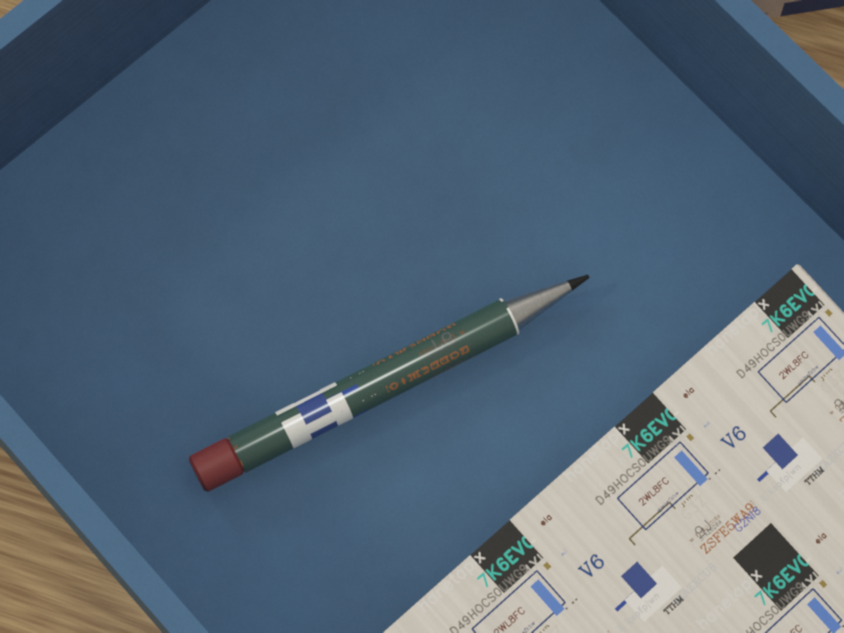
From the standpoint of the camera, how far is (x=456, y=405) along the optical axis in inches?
29.77

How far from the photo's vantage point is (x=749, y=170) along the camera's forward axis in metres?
0.78

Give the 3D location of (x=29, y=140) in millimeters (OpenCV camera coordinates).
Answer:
(-132, -59, 783)

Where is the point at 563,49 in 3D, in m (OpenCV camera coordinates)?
(0.048, -0.091, 0.794)

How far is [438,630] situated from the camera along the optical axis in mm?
654

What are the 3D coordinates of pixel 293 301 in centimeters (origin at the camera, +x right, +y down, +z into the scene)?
(-4.3, -0.5, 76.8)

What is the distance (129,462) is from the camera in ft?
2.47

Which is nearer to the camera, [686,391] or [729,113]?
[686,391]

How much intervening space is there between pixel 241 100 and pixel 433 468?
0.473 feet

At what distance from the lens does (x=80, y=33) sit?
0.75 m

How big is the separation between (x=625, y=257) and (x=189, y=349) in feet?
0.48

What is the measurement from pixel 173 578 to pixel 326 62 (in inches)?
7.25

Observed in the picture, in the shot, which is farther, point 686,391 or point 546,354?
point 546,354

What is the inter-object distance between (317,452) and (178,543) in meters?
0.05

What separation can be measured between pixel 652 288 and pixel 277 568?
0.15 metres

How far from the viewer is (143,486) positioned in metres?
0.75

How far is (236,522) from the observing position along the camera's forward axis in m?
0.75

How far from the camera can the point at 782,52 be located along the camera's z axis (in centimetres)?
71.4

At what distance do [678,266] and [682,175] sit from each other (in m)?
0.03

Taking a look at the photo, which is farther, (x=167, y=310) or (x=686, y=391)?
(x=167, y=310)

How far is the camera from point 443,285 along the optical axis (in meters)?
0.77
